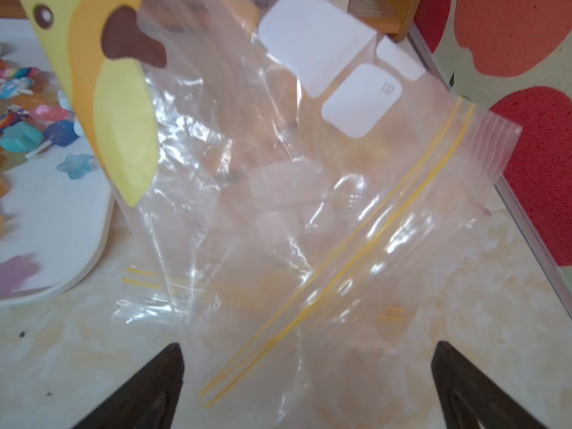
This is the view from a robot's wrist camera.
What is the true 3D distance from point 62,309 to point 70,149?
a. 0.430 meters b. 0.228 meters c. 0.064 meters d. 0.121 meters
d
What is the true 3D distance from point 430,399 to point 501,406?
a. 0.237 meters b. 0.496 meters c. 1.040 meters d. 0.113 meters
d
What is the true 3D distance from point 55,56 to point 195,400?
a. 0.168 meters b. 0.096 meters c. 0.293 meters
a
Point 55,56 is it farther from camera than point 70,149?
a. No b. Yes
a
If I'm looking through this camera, how far away is point 501,406?
a. 0.063 meters b. 0.029 meters
a
